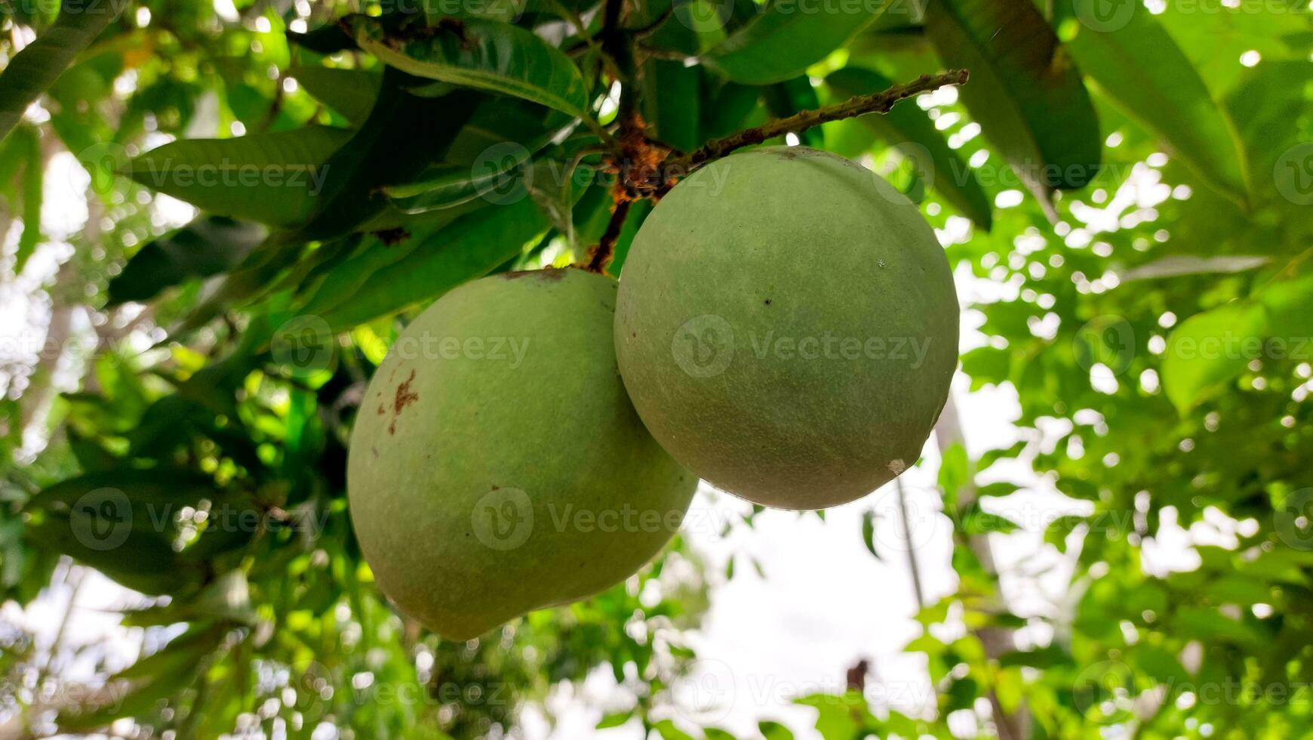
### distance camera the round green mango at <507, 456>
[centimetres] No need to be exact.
29 centimetres

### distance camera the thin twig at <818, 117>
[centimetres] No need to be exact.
28 centimetres

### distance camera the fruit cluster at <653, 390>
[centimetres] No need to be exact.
27 centimetres

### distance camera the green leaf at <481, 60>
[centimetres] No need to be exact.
29 centimetres

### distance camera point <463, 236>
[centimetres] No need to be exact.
41 centimetres

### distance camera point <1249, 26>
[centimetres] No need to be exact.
38 centimetres

